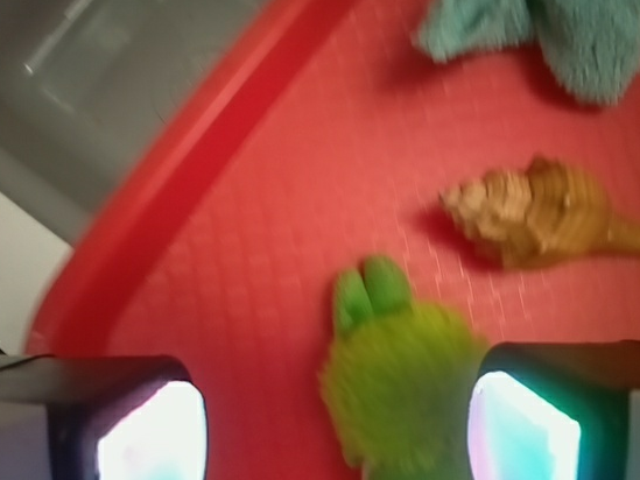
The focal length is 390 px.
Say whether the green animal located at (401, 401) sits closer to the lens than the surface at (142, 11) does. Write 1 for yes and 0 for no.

1

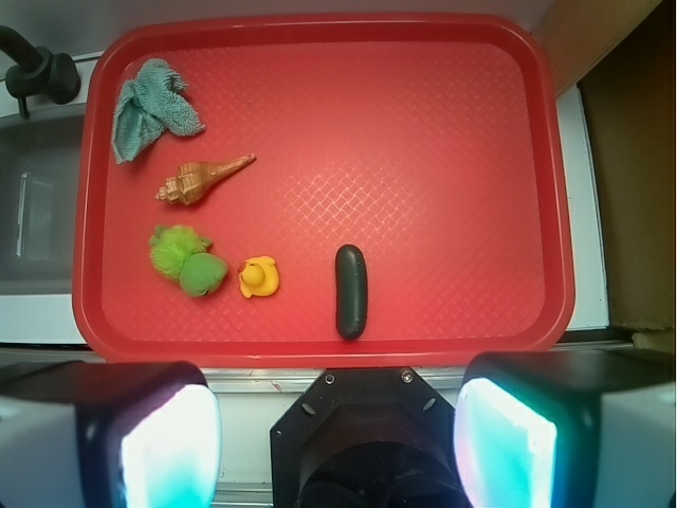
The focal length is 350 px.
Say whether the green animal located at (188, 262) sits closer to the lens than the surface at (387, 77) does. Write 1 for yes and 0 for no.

1

